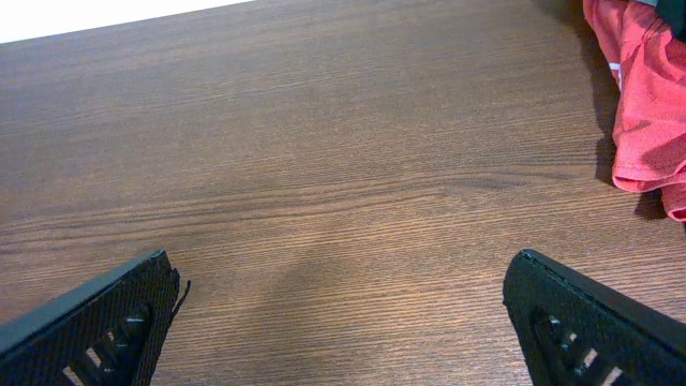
In terms of distance to the camera, between point column 553, row 102 and point column 125, row 71 the larger belongs to point column 125, row 71.
Point column 108, row 327 lies at roughly 73mm from the camera.
The image puts point column 475, row 42 at a depth of 407mm.
Between point column 631, row 197 and point column 79, row 31, the object deeper in the scene is point column 79, row 31.
Looking through the camera, point column 527, row 24 is about 420mm away.
